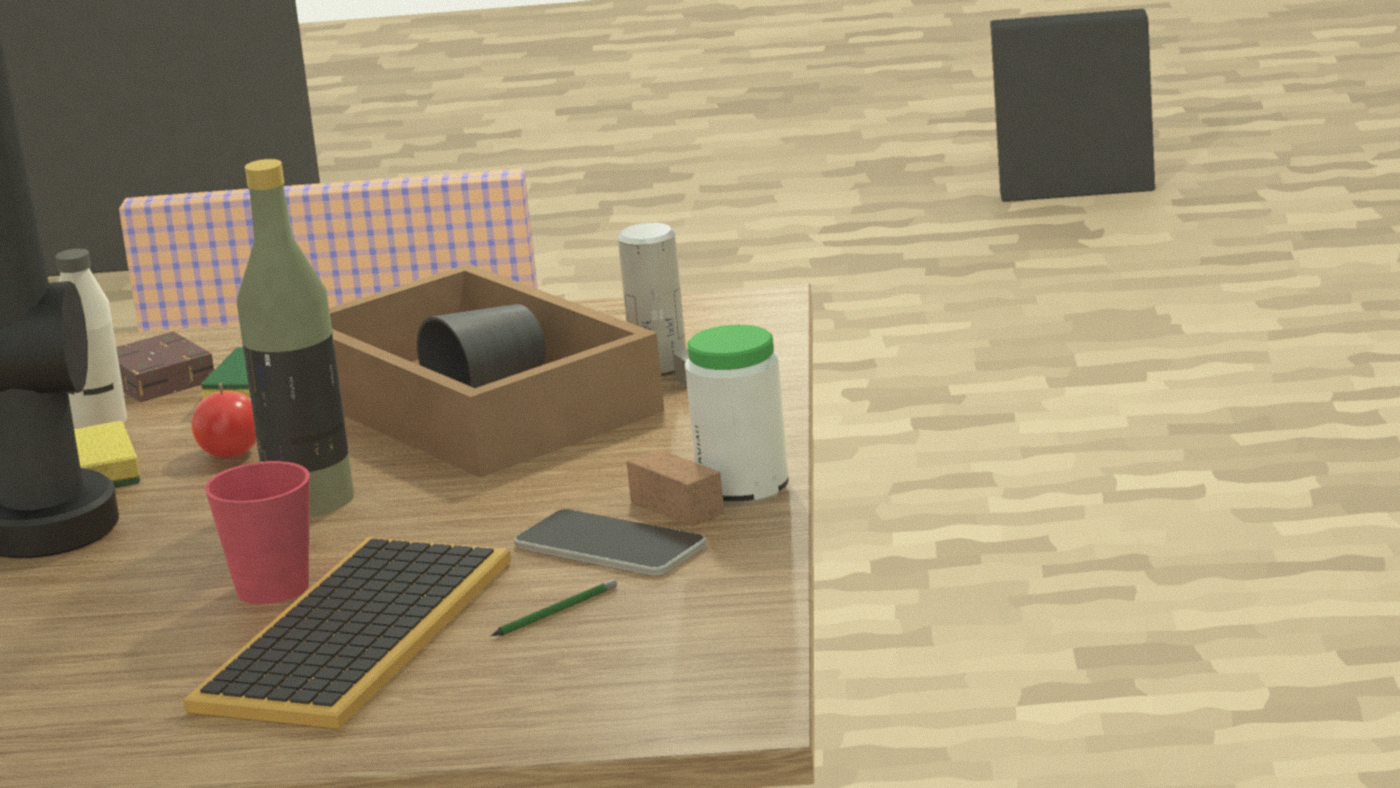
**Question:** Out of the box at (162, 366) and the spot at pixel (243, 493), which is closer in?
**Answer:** The spot at pixel (243, 493).

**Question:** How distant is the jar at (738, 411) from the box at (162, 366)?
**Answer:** 0.67 metres.

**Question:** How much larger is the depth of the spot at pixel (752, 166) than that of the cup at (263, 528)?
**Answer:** 3.55 metres.

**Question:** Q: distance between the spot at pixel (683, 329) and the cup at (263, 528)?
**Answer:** 0.57 metres.

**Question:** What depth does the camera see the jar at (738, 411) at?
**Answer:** 2.72 metres.

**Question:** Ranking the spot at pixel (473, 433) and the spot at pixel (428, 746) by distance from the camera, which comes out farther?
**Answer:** The spot at pixel (473, 433).

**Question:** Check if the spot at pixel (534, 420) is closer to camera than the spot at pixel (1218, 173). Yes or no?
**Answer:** Yes.

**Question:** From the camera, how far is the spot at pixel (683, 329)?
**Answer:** 3.06 metres.

